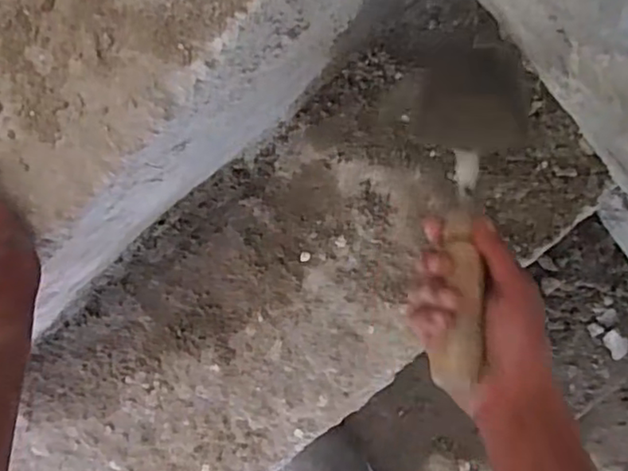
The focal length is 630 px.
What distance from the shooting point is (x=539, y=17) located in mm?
375

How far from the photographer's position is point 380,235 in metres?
0.589

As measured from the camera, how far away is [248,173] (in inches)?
23.53

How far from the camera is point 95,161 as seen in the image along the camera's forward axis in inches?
13.84

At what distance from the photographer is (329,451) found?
2.623 ft

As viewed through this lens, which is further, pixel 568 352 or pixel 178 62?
pixel 568 352

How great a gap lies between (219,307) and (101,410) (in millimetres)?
164

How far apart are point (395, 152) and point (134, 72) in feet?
0.982

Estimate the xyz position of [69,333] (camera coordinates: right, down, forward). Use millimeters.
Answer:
(-243, 98, 640)

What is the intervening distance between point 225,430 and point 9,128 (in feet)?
1.249

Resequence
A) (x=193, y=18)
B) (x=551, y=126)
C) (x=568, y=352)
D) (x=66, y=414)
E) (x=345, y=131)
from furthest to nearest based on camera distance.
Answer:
(x=568, y=352)
(x=66, y=414)
(x=345, y=131)
(x=551, y=126)
(x=193, y=18)

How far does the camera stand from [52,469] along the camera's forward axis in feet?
2.161

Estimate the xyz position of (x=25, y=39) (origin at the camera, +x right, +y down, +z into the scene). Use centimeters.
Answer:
(-15.4, -10.5, 34.4)

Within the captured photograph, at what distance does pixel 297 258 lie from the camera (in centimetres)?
60.3

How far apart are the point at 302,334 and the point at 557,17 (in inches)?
14.50

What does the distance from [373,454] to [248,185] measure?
1.429 feet

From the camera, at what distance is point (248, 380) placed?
621 millimetres

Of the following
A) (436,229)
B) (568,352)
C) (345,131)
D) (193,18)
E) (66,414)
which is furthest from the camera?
(568,352)

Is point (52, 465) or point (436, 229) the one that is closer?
point (436, 229)

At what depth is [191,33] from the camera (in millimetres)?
330

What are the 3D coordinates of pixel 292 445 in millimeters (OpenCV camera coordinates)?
(-21, 210, 631)

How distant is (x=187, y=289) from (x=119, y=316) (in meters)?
0.076

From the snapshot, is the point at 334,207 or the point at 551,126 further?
the point at 334,207
